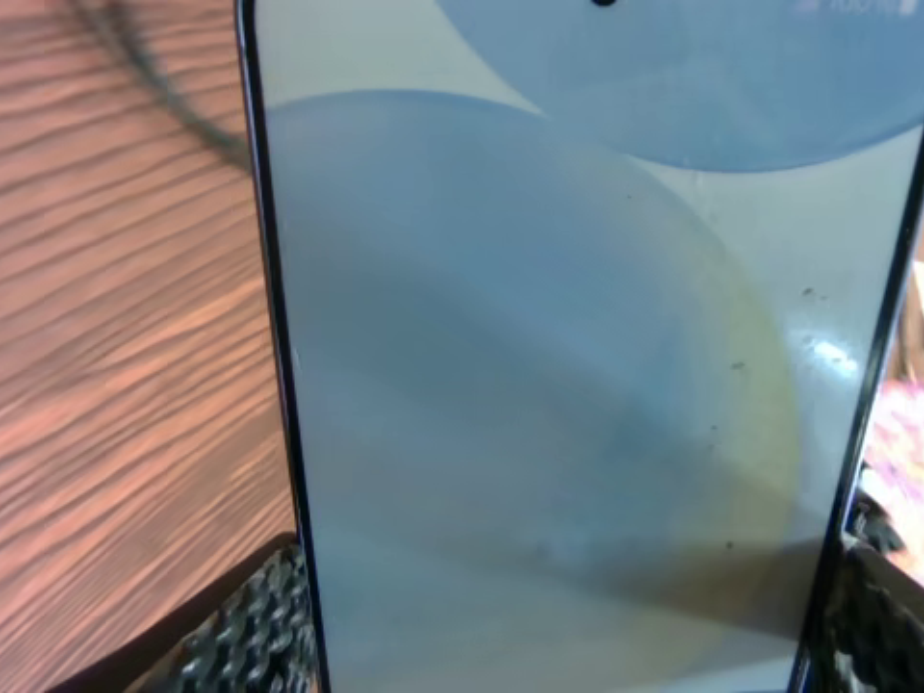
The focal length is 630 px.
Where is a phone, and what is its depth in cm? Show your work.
Position in the image: (590, 189)
Edge pixels: (276, 346), (886, 346)
Span in pixels = 886 - 276 = 610 px
Real span ≈ 7.7 cm
Distance = focal length · real span / span in pixels = 630 · 7.7 / 610 = 8.0 cm
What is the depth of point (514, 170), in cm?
7.3
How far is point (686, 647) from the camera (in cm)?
9.7
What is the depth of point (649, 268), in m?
0.08
